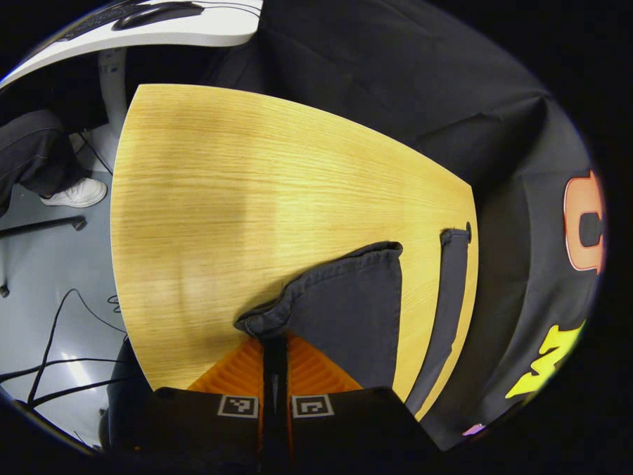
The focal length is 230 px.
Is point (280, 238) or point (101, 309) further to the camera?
point (101, 309)

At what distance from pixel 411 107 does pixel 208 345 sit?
766 mm

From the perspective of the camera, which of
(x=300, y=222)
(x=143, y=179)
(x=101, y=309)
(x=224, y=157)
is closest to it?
(x=143, y=179)

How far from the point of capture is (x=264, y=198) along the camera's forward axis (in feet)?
0.426

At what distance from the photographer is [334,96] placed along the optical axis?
57.8 cm

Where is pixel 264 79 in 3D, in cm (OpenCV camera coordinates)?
(-13.4, -57.9, 53.9)

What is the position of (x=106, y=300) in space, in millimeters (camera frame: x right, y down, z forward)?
(-670, 231, 463)

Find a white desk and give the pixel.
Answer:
[153,30]

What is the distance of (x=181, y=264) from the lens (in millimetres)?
102

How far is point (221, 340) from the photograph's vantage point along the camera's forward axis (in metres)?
0.114

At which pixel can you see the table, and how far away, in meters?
[224, 199], 0.115 meters

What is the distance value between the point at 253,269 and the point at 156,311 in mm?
64

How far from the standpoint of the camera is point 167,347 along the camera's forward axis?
0.306 feet

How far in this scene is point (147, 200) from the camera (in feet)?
0.294

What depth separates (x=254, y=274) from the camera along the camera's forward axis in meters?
0.127

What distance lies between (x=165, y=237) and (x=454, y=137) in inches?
30.88

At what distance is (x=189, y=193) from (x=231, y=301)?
73mm

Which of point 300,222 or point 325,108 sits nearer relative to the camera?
point 300,222

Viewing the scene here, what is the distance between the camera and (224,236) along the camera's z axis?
116mm
